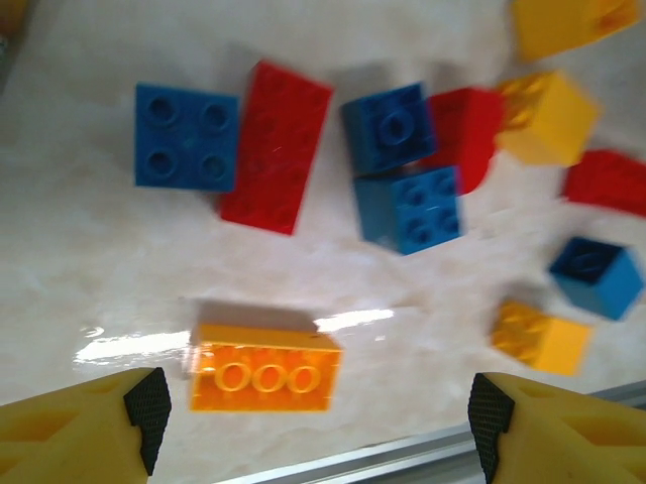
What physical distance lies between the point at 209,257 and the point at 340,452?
0.134m

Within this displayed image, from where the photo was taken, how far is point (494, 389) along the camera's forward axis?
0.083m

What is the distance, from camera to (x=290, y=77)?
15.4 centimetres

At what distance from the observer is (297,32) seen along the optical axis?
17.0 centimetres

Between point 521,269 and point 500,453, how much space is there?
0.613 feet

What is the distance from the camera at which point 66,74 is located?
0.474 feet

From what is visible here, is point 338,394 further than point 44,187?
Yes

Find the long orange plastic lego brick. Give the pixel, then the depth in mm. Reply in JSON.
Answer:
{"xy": [264, 371], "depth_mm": 172}

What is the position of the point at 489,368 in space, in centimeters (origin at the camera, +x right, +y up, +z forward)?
(10.9, -7.8, 24.9)

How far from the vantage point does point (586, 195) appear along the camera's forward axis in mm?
226

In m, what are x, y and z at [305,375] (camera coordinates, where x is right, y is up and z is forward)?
(-0.005, -0.059, 0.179)

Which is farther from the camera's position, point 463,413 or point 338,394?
point 463,413

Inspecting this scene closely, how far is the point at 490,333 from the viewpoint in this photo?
0.797 feet

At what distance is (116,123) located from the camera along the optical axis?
0.502ft

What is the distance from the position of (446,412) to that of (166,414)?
20.0 cm

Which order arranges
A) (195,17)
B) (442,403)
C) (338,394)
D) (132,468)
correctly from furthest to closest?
(442,403)
(338,394)
(195,17)
(132,468)

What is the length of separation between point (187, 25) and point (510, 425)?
170 mm

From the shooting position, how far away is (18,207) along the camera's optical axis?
14.7cm
